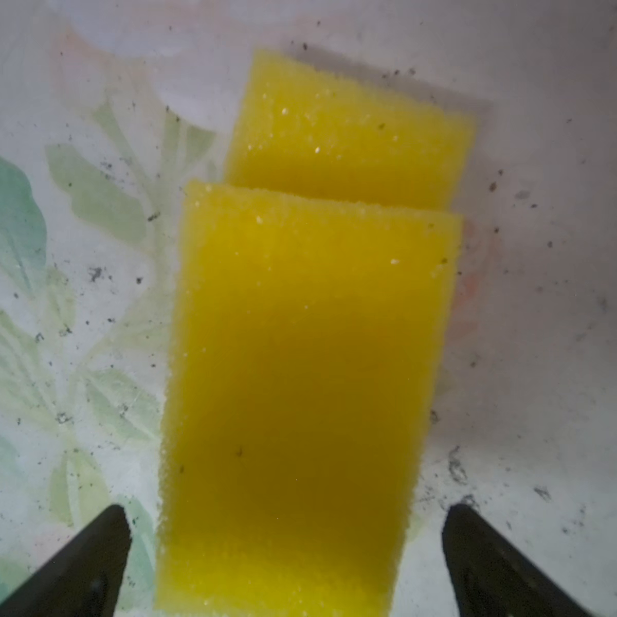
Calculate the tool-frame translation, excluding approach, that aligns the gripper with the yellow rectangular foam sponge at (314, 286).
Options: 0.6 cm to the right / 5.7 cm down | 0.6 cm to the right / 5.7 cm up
0.6 cm to the right / 5.7 cm up
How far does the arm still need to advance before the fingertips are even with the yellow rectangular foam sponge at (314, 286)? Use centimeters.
1.7 cm
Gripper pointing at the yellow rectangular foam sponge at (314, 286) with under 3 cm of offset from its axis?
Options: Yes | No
No
